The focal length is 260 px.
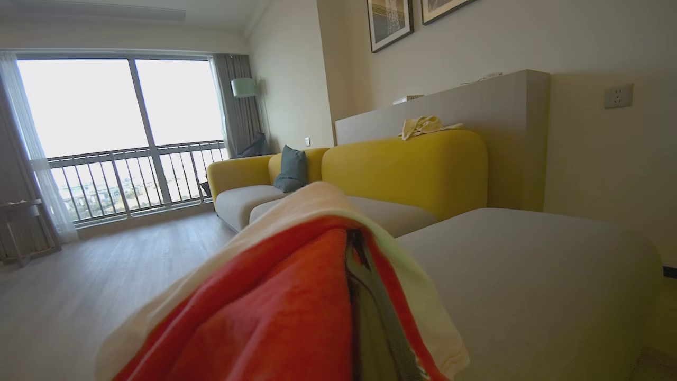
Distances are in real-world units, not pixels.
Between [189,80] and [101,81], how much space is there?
0.887 meters

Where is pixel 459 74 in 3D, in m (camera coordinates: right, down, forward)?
(0.725, -0.675, 1.536)

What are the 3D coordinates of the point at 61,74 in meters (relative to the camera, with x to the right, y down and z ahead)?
(-2.874, -1.194, 2.585)

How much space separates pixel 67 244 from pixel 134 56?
214.6 centimetres

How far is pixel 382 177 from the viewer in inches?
52.78

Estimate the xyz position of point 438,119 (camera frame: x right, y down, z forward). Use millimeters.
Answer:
(478, -327, 1236)

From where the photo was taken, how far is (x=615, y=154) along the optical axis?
3.372 feet

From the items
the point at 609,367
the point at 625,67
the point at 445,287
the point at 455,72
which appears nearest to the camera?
the point at 609,367

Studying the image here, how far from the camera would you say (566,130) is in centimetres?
115.3

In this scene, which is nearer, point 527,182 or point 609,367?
point 609,367

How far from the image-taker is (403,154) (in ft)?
3.984

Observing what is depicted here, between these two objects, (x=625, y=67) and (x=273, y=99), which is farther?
(x=273, y=99)

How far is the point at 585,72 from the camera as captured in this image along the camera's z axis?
3.500 ft

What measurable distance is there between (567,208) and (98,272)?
111.93 inches

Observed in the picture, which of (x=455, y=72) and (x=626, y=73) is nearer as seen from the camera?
(x=626, y=73)

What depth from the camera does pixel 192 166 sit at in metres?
3.347

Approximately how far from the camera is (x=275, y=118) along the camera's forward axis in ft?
10.361

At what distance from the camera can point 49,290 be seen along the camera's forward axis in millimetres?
1575

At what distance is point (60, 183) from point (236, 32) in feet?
8.586

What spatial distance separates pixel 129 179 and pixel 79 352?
2.547m

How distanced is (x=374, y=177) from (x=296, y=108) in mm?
1619

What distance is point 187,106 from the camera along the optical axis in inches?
127.97

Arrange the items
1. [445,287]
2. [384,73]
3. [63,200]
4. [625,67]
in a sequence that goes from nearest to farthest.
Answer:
[445,287] → [625,67] → [384,73] → [63,200]
